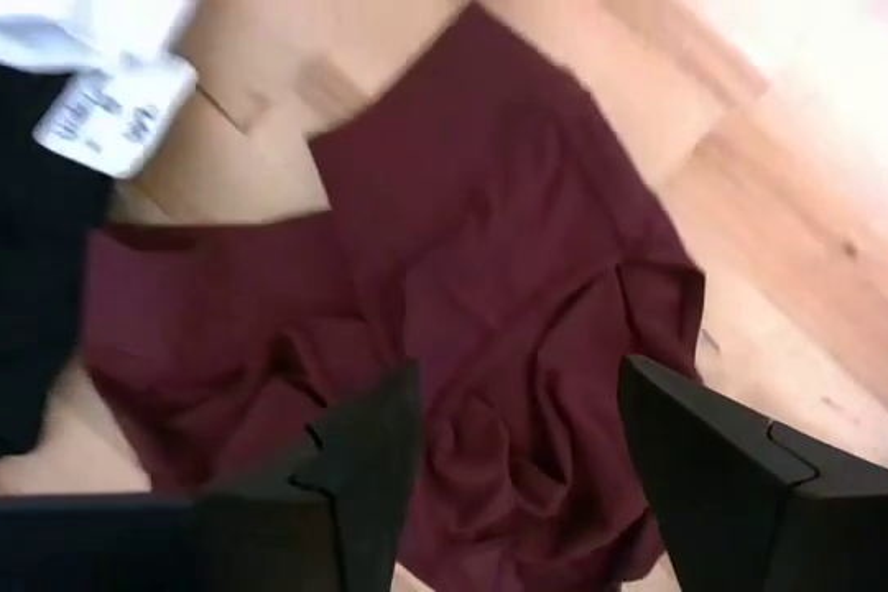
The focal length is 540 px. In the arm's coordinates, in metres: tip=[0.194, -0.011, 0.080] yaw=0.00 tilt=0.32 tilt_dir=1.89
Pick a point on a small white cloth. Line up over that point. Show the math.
Small white cloth: pixel (37, 35)
Where the gripper would land: (537, 334)
Offset right in the picture: about -0.189 m
Offset up in the picture: about 0.110 m
Picture right, in the arm's axes = (cos(yaw), sin(yaw)) = (cos(0.00), sin(0.00)) = (1.000, 0.000)
Picture up, in the arm's axes = (-sin(yaw), cos(yaw)) = (0.000, 1.000)
Move = offset right * picture right + offset up * picture up = -0.189 * (1.000, 0.000) + 0.110 * (0.000, 1.000) = (-0.189, 0.110) m
New position = tip + move = (0.194, -0.011) + (-0.189, 0.110) = (0.005, 0.099) m
Distance to move = sqrt((-0.189)^2 + 0.110^2) = 0.219 m
Lined up before the move (within 0.02 m)? 0.219 >= 0.02, so no
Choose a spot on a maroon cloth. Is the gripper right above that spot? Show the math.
Maroon cloth: pixel (490, 263)
Where the gripper would land: (537, 334)
Offset right in the picture: about -0.016 m
Offset up in the picture: about 0.024 m
Picture right, in the arm's axes = (cos(yaw), sin(yaw)) = (cos(0.00), sin(0.00)) = (1.000, 0.000)
Picture up, in the arm's axes = (-sin(yaw), cos(yaw)) = (0.000, 1.000)
Move = offset right * picture right + offset up * picture up = -0.016 * (1.000, 0.000) + 0.024 * (0.000, 1.000) = (-0.016, 0.024) m
New position = tip + move = (0.194, -0.011) + (-0.016, 0.024) = (0.178, 0.013) m
Distance to move = sqrt((-0.016)^2 + 0.024^2) = 0.029 m
Lined up (within 0.02 m)? 0.029 >= 0.02, so no
